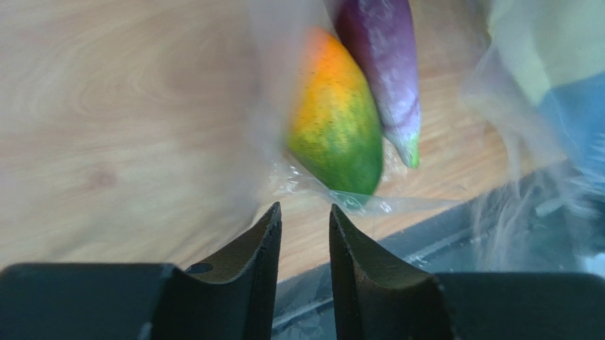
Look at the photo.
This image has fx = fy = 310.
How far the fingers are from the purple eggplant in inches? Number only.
4.8
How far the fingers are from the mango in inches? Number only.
2.1
